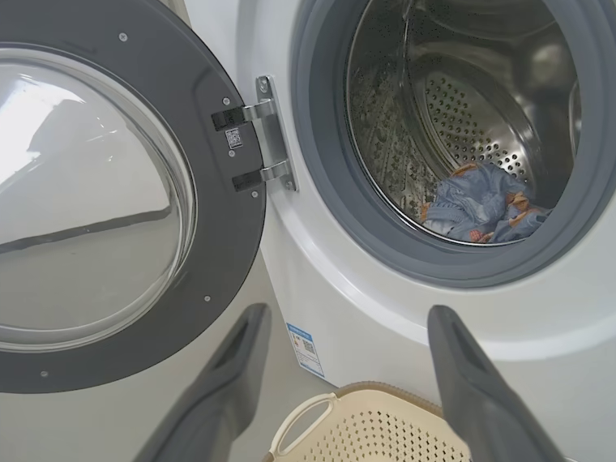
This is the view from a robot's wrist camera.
the steel drum located at (494, 85) / the surface at (554, 76) distance: 0.093 m
camera range to the surface at (308, 427): 0.502 m
the steel drum located at (494, 85) depth (from camera): 0.651 m
3D distance between the surface at (515, 106) and the surface at (322, 32): 0.385 m
estimated depth of the surface at (337, 452): 0.531 m
the surface at (515, 106) camera range: 0.637 m
